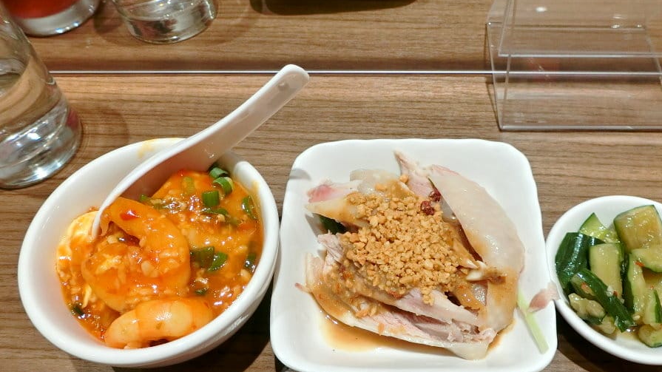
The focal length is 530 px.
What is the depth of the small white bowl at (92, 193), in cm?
27.1
